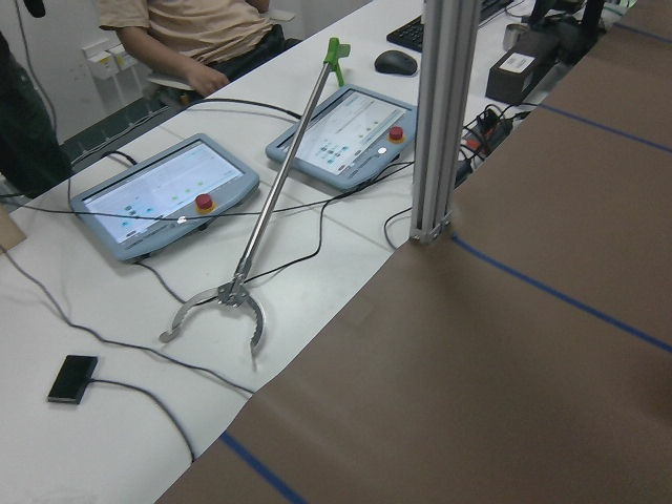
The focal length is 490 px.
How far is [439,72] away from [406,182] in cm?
41.8

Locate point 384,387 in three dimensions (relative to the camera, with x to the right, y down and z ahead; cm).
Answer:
(5.5, 15.3, 55.5)

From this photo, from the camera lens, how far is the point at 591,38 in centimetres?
116.0

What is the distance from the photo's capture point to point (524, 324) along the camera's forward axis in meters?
0.601

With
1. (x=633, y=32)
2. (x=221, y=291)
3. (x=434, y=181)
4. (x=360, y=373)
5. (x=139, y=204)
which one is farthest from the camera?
(x=633, y=32)

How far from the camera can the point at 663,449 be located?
19.52 inches

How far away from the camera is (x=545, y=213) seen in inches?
28.38

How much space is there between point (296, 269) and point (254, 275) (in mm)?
70

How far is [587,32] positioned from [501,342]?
0.974 m

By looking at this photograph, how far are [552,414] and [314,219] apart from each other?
50.5 centimetres

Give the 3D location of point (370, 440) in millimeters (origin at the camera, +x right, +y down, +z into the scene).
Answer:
(36, 198, 518)

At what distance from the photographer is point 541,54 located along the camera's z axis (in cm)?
110.1

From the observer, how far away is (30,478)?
60.9 centimetres

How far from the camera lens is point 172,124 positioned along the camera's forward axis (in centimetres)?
111.1

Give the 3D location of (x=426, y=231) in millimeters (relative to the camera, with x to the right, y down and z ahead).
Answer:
(124, -31, 667)

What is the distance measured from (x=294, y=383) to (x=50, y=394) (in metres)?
0.369

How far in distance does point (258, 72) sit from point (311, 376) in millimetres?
922

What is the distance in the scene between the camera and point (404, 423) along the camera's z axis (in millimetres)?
528

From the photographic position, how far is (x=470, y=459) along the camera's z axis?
1.643 ft

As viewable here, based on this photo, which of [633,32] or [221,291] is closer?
[221,291]

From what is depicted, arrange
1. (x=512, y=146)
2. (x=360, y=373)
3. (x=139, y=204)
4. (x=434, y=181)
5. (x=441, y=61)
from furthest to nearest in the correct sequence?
(x=139, y=204)
(x=512, y=146)
(x=434, y=181)
(x=360, y=373)
(x=441, y=61)

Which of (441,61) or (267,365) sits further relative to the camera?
(267,365)

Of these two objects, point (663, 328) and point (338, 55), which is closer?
point (663, 328)
